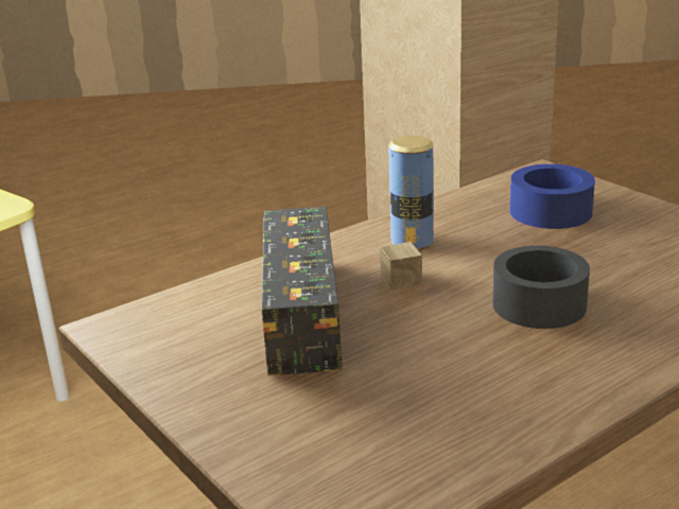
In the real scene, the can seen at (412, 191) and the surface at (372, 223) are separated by 0.132m, point to point.
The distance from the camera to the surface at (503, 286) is 0.976m.
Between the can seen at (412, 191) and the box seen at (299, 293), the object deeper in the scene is the can.
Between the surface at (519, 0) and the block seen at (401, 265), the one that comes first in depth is the block seen at (401, 265).
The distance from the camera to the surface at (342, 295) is 1.056m.
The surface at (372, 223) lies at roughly 1.230m from the camera.
